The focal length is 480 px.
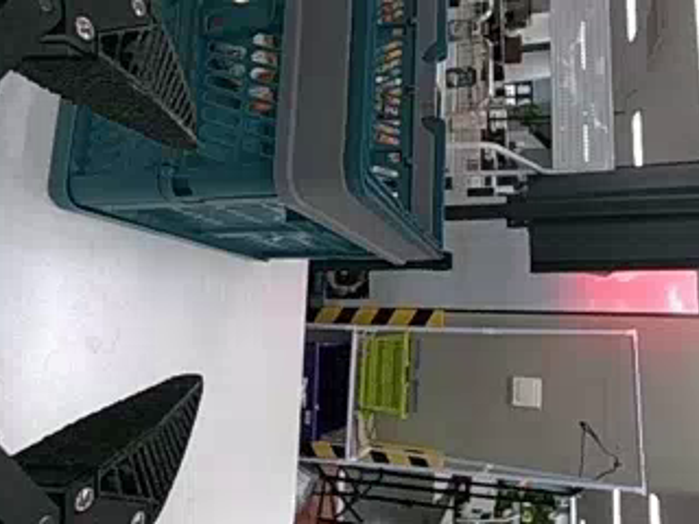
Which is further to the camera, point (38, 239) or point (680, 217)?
point (680, 217)

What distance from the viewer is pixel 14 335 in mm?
349

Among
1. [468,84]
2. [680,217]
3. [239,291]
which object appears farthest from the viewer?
[468,84]

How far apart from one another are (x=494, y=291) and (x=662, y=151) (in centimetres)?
323.7

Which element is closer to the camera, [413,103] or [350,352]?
[413,103]

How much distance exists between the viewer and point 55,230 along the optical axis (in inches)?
14.86

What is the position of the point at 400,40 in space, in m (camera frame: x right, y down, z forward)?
(0.068, -0.292, 0.617)

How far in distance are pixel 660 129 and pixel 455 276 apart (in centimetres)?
336.1

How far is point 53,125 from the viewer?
37.7cm

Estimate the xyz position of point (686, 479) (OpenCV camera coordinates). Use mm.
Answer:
(1353, 874, 1788)

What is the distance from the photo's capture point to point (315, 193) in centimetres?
29.9

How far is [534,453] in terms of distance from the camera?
78.12 inches

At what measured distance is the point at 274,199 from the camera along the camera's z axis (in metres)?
0.322

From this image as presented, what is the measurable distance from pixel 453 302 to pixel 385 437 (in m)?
0.718

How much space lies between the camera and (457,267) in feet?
7.359

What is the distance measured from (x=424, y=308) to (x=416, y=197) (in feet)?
5.751

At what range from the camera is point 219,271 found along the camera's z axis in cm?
57.2

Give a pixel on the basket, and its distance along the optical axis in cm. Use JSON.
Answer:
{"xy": [326, 132], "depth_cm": 29.3}
